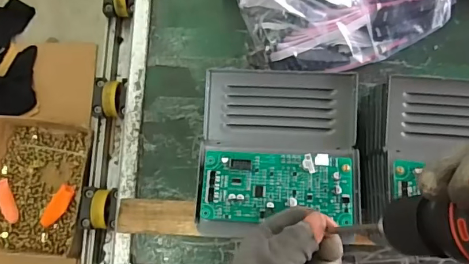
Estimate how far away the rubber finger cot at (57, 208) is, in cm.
56.4
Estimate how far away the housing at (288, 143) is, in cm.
42.2
